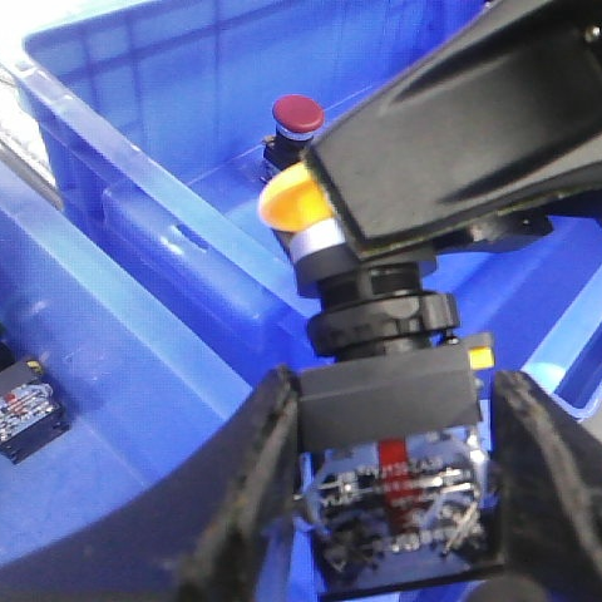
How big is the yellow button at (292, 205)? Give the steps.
Actual size ~ 1.1 cm
Opposite edges: (277, 174), (304, 228)
Size in pixels = sqrt((304 - 277)**2 + (228 - 174)**2) = 60 px
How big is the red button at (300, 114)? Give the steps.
Actual size ~ 3.7 cm
Opposite edges: (274, 114), (324, 114)
Size in pixels = 324 - 274 = 50 px
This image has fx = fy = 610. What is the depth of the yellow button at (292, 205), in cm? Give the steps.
Distance = focal length * actual size / size in pixels = 610 * 1.1 / 60 = 11.2 cm
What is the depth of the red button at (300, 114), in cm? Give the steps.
Distance = focal length * actual size / size in pixels = 610 * 3.7 / 50 = 45.1 cm
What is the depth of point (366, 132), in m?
0.11
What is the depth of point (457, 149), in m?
0.11
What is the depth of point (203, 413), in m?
0.22
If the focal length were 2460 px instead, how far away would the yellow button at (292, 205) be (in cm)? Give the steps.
Distance = focal length * actual size / size in pixels = 2460 * 1.1 / 60 = 45.1 cm
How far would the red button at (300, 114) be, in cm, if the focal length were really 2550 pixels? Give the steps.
Distance = focal length * actual size / size in pixels = 2550 * 3.7 / 50 = 188.7 cm
